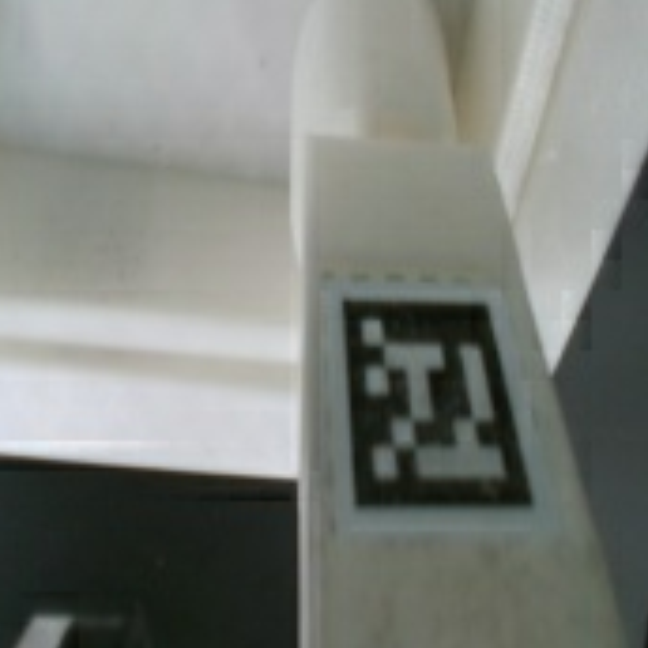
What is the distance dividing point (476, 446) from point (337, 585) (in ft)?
0.068

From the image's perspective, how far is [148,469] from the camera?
201mm

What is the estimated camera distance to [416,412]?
2.91 inches

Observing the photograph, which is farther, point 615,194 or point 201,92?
point 201,92

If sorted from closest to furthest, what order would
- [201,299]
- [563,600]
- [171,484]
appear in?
[563,600] < [201,299] < [171,484]

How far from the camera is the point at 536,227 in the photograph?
0.117 m

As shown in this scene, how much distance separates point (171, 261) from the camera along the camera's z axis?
0.447 feet

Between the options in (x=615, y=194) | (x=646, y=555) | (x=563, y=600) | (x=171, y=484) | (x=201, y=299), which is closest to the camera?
(x=563, y=600)

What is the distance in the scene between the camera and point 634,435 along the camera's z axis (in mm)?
202

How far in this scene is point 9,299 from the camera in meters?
0.128

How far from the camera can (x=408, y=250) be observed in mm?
88

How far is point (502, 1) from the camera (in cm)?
11.0

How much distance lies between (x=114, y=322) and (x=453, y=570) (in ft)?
0.300

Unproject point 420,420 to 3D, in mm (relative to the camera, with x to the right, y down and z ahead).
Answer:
(12, 7, 73)

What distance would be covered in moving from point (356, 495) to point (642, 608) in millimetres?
249

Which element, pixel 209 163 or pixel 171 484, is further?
pixel 171 484

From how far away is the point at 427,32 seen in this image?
4.72 inches

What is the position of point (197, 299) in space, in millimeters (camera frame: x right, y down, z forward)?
(-28, -3, 134)

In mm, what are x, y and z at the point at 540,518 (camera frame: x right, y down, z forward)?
(25, 13, 67)

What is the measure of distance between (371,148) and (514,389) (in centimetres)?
3.6

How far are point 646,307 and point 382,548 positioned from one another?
141mm

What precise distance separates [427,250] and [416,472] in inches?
0.98

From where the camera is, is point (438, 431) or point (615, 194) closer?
point (438, 431)
